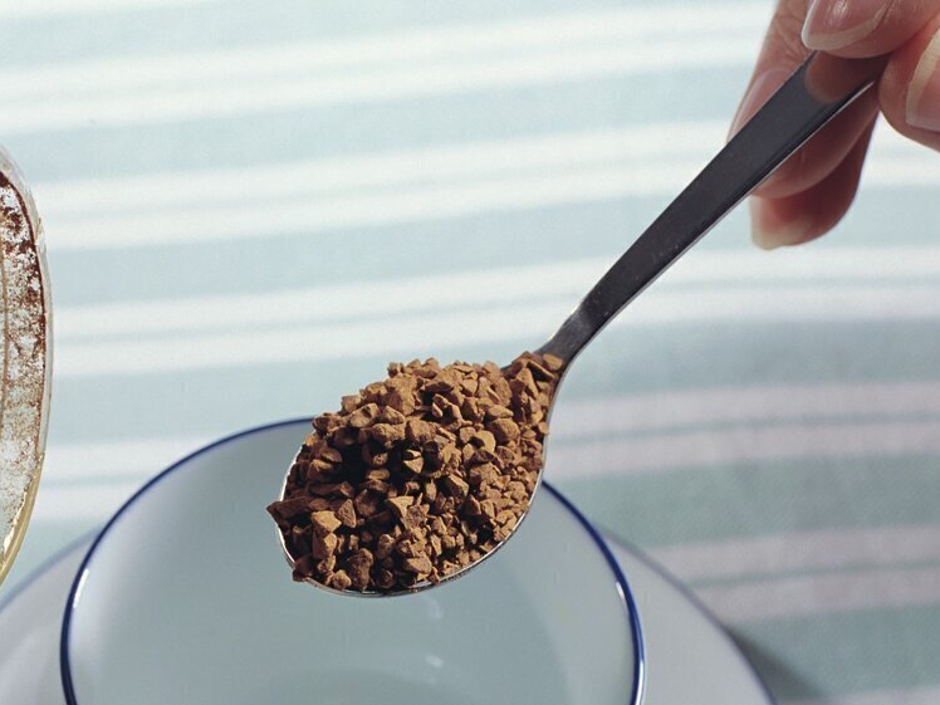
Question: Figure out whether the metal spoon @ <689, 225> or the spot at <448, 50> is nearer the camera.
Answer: the metal spoon @ <689, 225>

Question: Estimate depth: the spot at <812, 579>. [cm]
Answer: 41.2 centimetres

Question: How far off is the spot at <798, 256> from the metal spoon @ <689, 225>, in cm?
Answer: 9.9 centimetres

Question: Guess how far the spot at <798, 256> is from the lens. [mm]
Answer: 457 millimetres

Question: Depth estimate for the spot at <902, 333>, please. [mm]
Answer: 442 millimetres

